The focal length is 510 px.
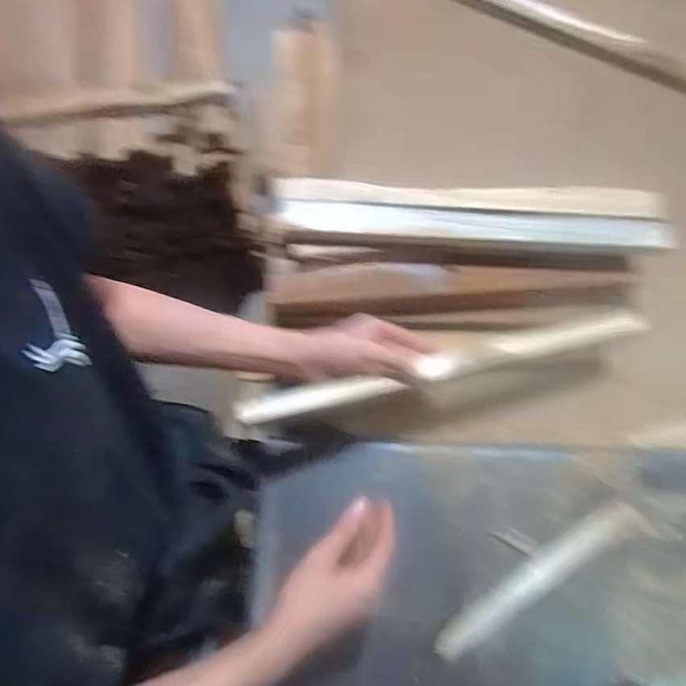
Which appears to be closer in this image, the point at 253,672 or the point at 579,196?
the point at 253,672

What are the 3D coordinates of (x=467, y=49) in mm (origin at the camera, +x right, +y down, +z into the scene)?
(215, -507, 884)

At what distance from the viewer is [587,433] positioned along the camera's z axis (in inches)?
26.45

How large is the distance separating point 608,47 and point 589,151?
167 millimetres

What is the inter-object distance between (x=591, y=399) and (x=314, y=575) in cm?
44.6

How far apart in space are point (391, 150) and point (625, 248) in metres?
0.535

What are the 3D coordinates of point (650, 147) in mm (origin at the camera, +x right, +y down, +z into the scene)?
(547, -348, 909)

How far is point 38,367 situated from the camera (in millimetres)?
244

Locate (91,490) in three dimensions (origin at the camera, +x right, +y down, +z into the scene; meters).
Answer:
(-0.145, 0.085, 0.295)

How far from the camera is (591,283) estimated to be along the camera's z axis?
657 mm

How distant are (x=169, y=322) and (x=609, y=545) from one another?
0.561 metres

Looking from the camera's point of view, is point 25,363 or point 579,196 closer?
point 25,363

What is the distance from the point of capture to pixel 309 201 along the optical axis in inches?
24.42

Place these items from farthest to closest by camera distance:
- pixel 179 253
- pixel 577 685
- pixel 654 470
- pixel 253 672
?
pixel 179 253 > pixel 654 470 > pixel 577 685 > pixel 253 672

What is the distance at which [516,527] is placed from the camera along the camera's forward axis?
23.91 inches

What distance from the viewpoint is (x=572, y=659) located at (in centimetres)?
56.7

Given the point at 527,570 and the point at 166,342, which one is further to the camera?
the point at 527,570

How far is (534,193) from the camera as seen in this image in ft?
2.095

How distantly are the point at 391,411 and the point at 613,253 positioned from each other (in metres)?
0.339

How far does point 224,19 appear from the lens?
0.949m

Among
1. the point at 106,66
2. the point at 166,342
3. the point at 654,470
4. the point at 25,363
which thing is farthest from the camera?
the point at 106,66

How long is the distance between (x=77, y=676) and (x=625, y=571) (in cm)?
58.1

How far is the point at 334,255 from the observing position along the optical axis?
0.634 meters
